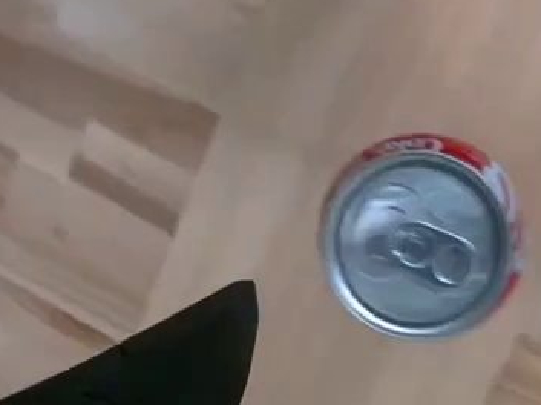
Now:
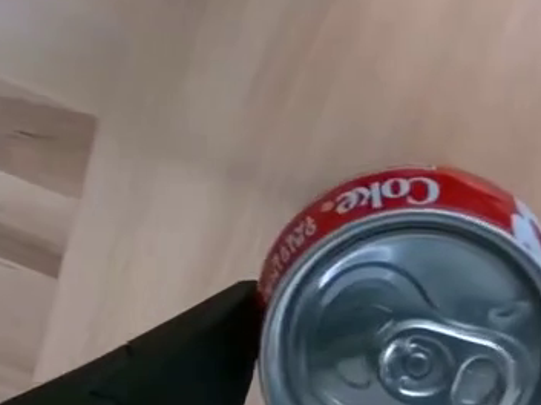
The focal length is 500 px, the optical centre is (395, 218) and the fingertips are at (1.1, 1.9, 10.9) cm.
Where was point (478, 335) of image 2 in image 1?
[456, 233]
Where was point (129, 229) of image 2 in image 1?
[234, 197]
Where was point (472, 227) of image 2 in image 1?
[459, 167]
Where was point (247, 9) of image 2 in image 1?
[338, 37]
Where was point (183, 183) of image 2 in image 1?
[276, 166]
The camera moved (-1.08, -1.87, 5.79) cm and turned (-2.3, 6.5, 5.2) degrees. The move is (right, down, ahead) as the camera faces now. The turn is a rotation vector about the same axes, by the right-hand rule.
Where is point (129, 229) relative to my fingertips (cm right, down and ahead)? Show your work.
Same point in image 1: (234, 197)
Lens distortion: small
With the camera's turn undone = (234, 197) rotated by (2.3, -6.5, -5.2) degrees = (166, 193)
Parallax in x = 166 - 129 = 37 px
Pixels from centre = 166 - 395 = -229 px
Depth = (focal length * move right - pixels from centre * move ahead) / parallax = (500 * (-1.08) - (-229) * 5.79) / 37 = (-540 - (-1325.91)) / 37 = 785.91 / 37 = 21.2 cm
Right of the camera = (x - centre x) * depth / focal length = (129 - 395) * 21.2 / 500 = -11.3 cm
Down from the camera = (y - centre y) * depth / focal length = (229 - 218) * 21.2 / 500 = 0.5 cm
Offset = (right, down, depth) - fingertips = (-11.3, 0.5, 21.2) - (1.1, 1.9, 10.9) = (-12.4, -1.4, 10.3) cm
Would the fingertips close on that exact spot? no
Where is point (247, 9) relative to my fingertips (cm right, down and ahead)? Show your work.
Same point in image 1: (338, 37)
Lens distortion: small
With the camera's turn undone = (338, 37) rotated by (2.3, -6.5, -5.2) degrees = (260, 19)
Parallax in x = 260 - 247 = 13 px
Pixels from centre = 260 - 395 = -135 px
Depth = (focal length * move right - pixels from centre * move ahead) / parallax = (500 * (-1.08) - (-135) * 5.79) / 13 = (-540 - (-781.65)) / 13 = 241.65 / 13 = 18.6 cm
Right of the camera = (x - centre x) * depth / focal length = (247 - 395) * 18.6 / 500 = -5.5 cm
Down from the camera = (y - centre y) * depth / focal length = (9 - 218) * 18.6 / 500 = -7.8 cm
Offset = (right, down, depth) - fingertips = (-5.5, -7.8, 18.6) - (1.1, 1.9, 10.9) = (-6.6, -9.7, 7.7) cm
Would the fingertips close on that exact spot? no
